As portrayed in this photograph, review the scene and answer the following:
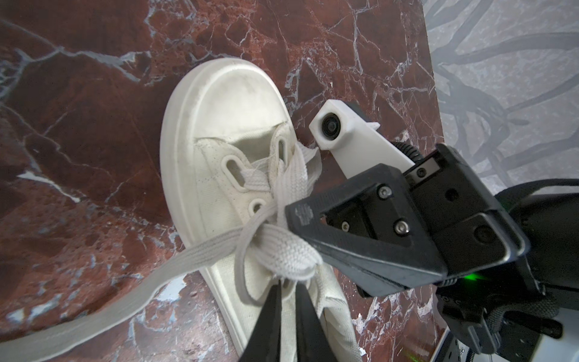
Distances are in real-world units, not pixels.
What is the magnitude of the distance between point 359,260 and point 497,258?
58 mm

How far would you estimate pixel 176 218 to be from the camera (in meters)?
0.134

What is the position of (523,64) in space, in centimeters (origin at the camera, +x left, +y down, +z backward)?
(-45.8, -21.1, -39.5)

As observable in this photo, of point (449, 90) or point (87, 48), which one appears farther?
point (449, 90)

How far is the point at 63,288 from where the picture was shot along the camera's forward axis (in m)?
0.115

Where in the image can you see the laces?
[282,250]

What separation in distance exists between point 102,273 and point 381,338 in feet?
1.091

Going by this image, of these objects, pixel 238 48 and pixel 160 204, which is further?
pixel 238 48

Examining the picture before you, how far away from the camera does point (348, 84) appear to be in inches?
10.71

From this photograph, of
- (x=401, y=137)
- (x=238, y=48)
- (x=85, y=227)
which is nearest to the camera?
(x=85, y=227)

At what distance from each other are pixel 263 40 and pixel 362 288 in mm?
215

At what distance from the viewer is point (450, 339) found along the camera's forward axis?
1.305 ft

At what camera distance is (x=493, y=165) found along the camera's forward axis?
18.38 inches

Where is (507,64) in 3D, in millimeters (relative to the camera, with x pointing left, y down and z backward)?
(-444, -219, -411)

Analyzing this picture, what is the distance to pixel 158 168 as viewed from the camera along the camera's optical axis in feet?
0.474

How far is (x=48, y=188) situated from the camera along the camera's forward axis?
0.374 feet

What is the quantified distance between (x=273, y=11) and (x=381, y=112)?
204 millimetres

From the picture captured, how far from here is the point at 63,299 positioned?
0.115m
